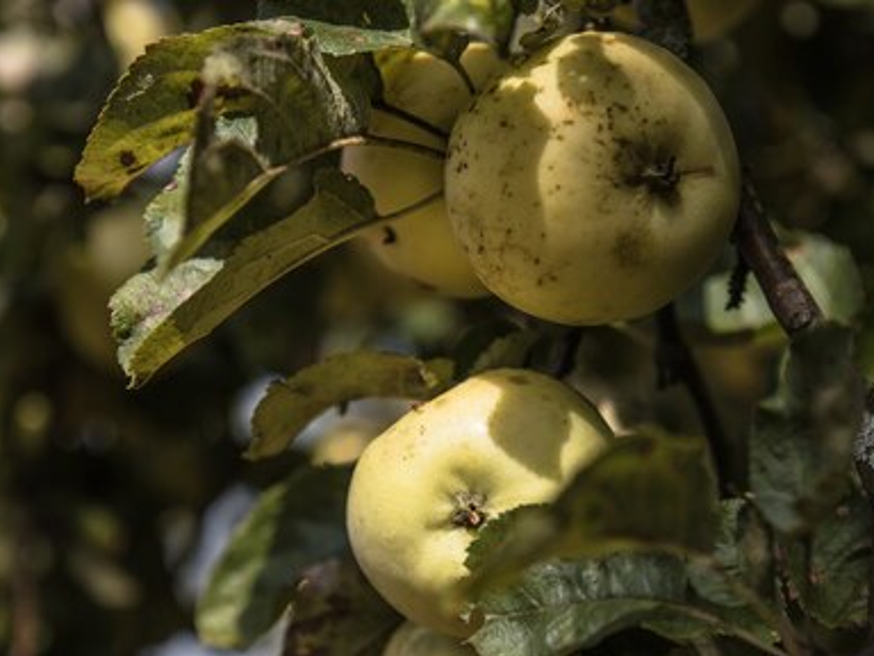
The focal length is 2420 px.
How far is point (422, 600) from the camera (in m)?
0.625
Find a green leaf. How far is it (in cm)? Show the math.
Location: (228, 89)
Edge pixels: (85, 144), (408, 42)
Span in the image = sqrt((408 - 85)**2 + (144 - 42)**2) = 339 px
Actual span ~ 8.3 cm
Distance = focal length * actual span / span in the image = 2420 * 8.3 / 339 = 59.3 cm
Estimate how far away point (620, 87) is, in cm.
59.5
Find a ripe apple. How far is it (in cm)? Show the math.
Location: (592, 181)
Edge pixels: (472, 263), (713, 99)
Span in the image = sqrt((713 - 472)**2 + (263 - 99)**2) = 292 px
Actual span ~ 7.2 cm
Distance = focal length * actual span / span in the image = 2420 * 7.2 / 292 = 59.7 cm
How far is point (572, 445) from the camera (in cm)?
61.5
